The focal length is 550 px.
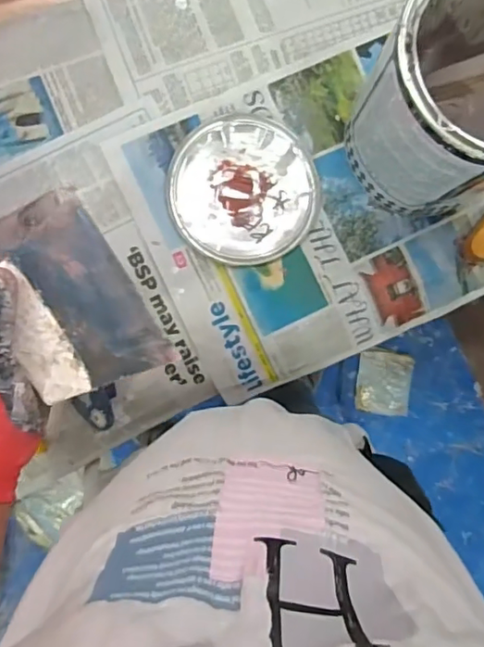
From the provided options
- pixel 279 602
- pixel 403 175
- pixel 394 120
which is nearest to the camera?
pixel 279 602

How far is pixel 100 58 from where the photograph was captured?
0.58 metres

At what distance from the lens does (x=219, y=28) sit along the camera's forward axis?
57.3 cm

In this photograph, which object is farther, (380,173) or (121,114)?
(121,114)

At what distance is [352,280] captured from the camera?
572 millimetres

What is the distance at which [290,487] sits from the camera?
334 mm

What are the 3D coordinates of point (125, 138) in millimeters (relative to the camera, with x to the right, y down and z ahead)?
(-117, -190, 572)

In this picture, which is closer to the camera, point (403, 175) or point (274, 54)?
point (403, 175)

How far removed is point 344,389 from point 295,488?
44.74 inches

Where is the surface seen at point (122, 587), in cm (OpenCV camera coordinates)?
(-5.7, 12.7, 27.7)

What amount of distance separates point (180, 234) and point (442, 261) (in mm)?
281

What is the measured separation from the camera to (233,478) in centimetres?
33.8

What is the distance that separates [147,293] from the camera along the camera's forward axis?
57.4 centimetres

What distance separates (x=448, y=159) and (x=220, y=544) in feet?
1.03

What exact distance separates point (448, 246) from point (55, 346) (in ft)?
1.33

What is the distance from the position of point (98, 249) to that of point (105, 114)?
221mm

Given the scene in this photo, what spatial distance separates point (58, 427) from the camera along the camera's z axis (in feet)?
1.87

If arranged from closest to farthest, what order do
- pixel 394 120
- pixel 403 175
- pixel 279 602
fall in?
pixel 279 602
pixel 394 120
pixel 403 175

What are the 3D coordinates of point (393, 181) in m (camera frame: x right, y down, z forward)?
(0.144, -0.135, 0.503)

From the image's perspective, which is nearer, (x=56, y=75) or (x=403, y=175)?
(x=403, y=175)

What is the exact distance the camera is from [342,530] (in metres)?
0.31

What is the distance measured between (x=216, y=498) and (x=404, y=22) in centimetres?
34.7

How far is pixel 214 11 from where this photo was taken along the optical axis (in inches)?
22.56
